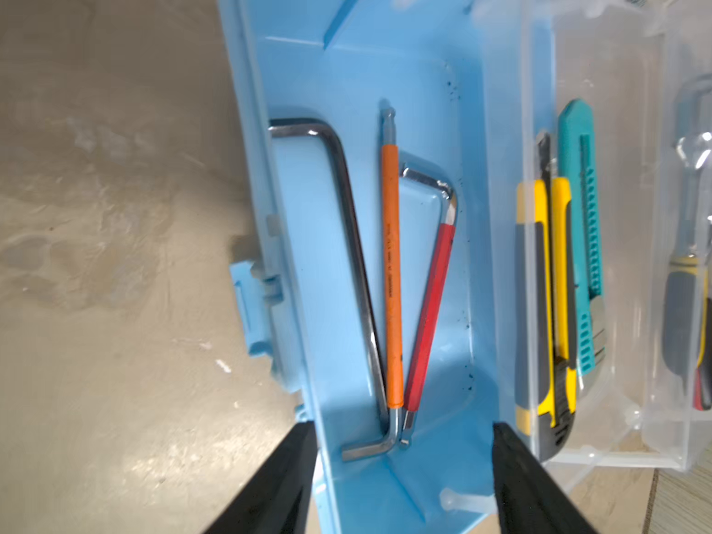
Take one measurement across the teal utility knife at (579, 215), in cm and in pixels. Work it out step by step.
Physical span ≈ 14.3 cm
Edge pixels: (573, 100), (589, 372)
Apparent span = √((589 - 573)² + (372 - 100)²) = 272 px
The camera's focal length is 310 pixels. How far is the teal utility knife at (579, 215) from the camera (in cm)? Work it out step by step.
Depth = focal length × physical span / apparent span = 310 × 14.3 / 272 = 16.3 cm
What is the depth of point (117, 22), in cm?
13.1
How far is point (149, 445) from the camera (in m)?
0.155
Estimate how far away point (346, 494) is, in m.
0.192
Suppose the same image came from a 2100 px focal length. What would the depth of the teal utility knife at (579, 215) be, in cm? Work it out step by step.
Depth = focal length × physical span / apparent span = 2100 × 14.3 / 272 = 110.4 cm
